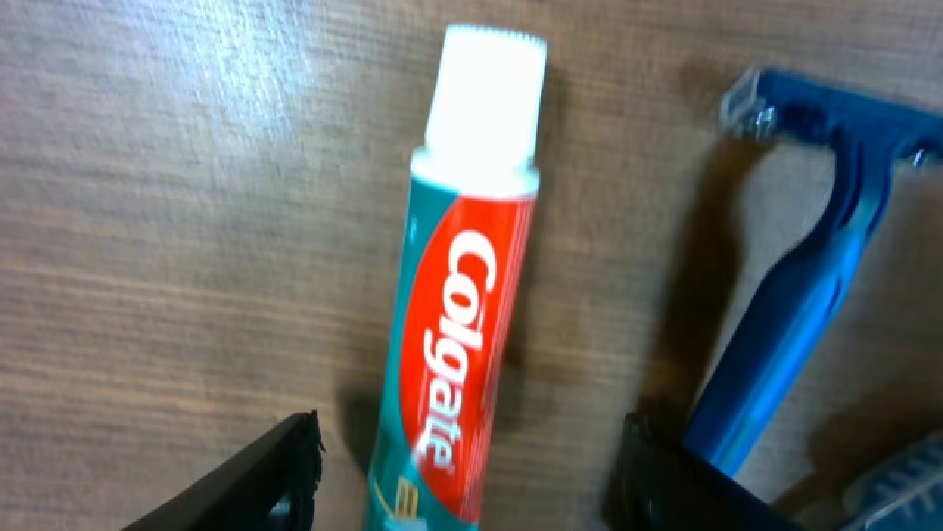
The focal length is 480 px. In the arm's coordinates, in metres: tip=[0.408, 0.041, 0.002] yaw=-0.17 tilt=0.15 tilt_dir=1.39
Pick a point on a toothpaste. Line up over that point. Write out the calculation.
Toothpaste: pixel (464, 319)
Where the gripper would land: (469, 435)
Offset right in the image ≈ -0.001 m
Offset up in the image ≈ 0.028 m
Image right, in the arm's axes = (cos(yaw), sin(yaw)) = (cos(-0.17), sin(-0.17)) = (0.986, -0.169)
Image up, in the arm's axes = (-sin(yaw), cos(yaw)) = (0.169, 0.986)
Move = offset right · image right + offset up · image up = -0.001 · (0.986, -0.169) + 0.028 · (0.169, 0.986) = (0.004, 0.028) m
New position = tip + move = (0.408, 0.041) + (0.004, 0.028) = (0.412, 0.069) m
Distance to move = √(0.004² + 0.028²) = 0.028 m
Lined up before the move (within 0.02 m)? 0.028 ≥ 0.02, so no
